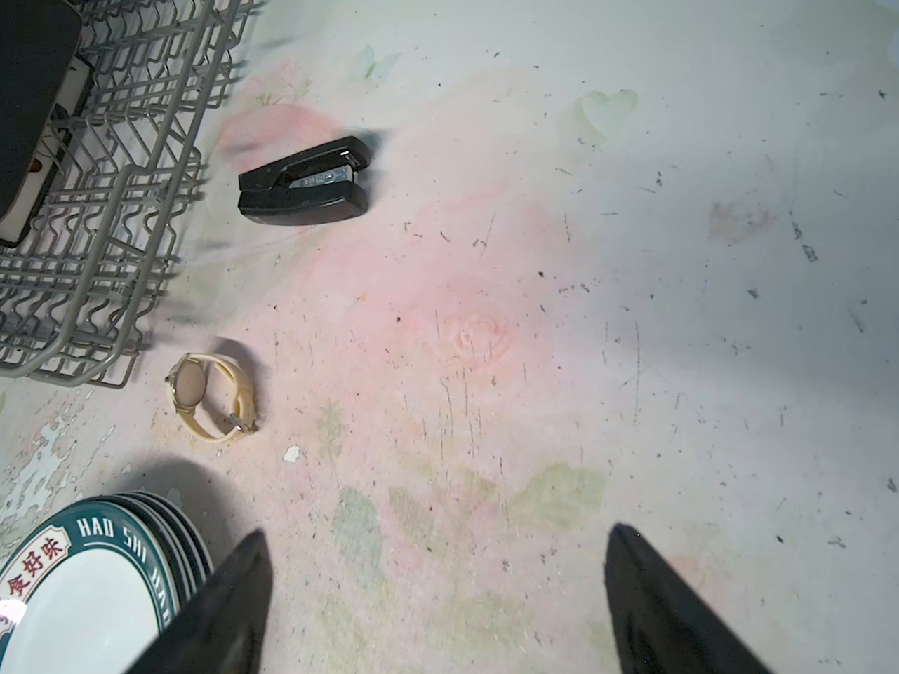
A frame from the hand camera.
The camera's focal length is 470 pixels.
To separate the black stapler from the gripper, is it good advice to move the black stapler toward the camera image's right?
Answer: No
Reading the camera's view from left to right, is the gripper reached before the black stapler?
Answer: No
